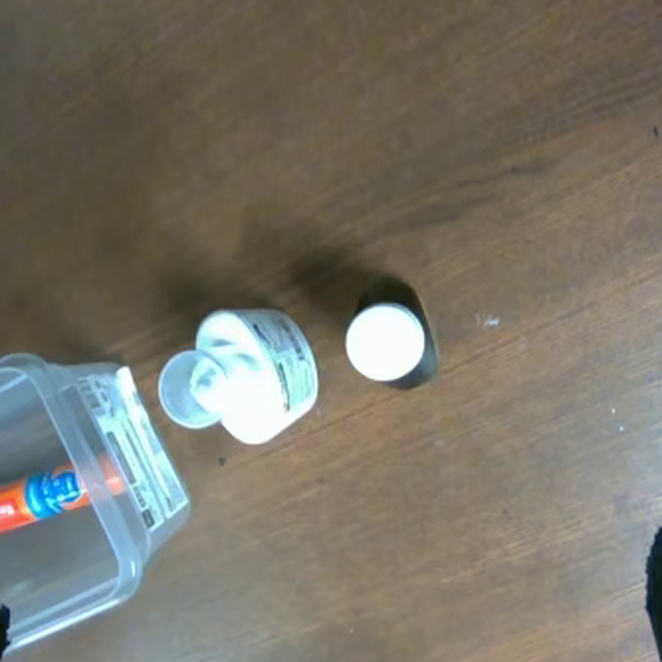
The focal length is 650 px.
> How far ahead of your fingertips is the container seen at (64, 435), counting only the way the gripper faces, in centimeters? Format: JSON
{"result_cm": 18.6}
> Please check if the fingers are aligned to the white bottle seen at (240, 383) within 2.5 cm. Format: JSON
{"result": false}
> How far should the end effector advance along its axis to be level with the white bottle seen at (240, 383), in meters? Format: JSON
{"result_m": 0.170}
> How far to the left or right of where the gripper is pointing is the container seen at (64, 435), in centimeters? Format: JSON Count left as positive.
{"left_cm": 10.8}
